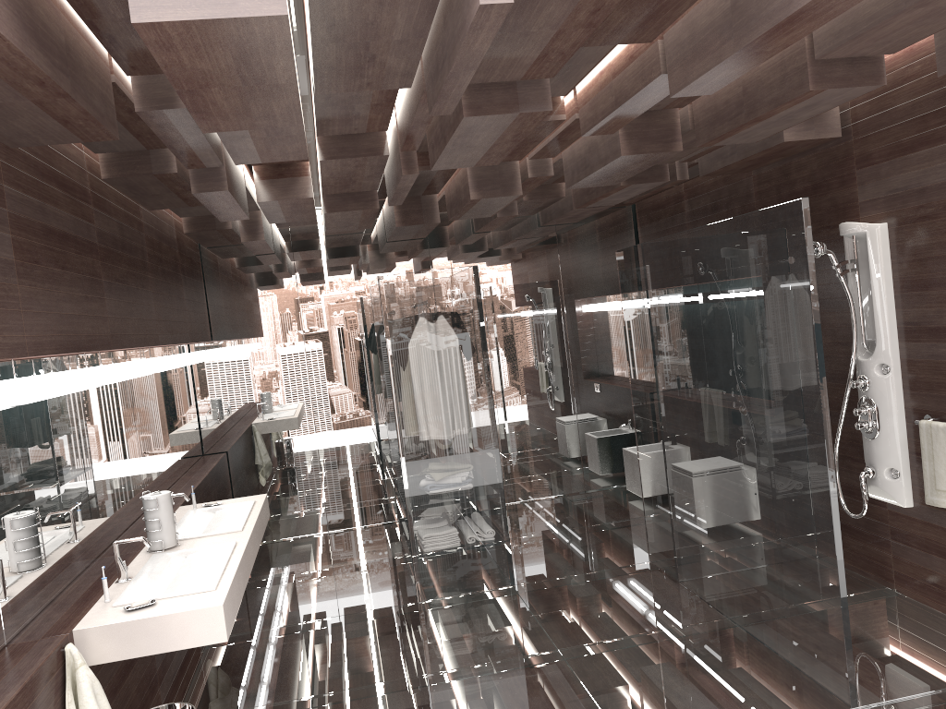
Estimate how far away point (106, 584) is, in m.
2.987
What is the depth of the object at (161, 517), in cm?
370.8
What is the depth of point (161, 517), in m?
3.644
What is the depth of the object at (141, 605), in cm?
288.8
